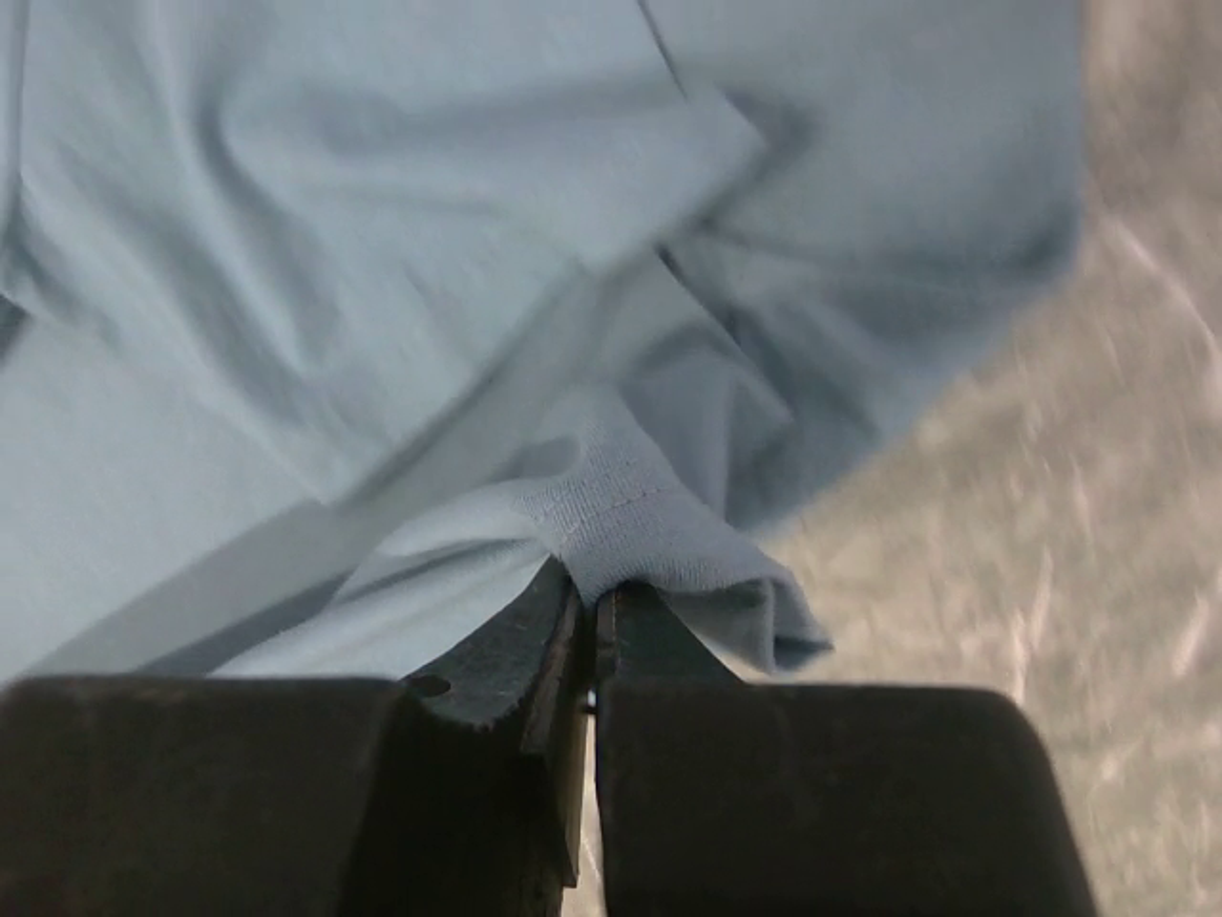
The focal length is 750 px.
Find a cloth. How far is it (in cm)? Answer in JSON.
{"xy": [541, 277], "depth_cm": 21.1}
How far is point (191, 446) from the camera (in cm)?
24.9
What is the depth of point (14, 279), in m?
0.24
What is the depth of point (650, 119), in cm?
19.2
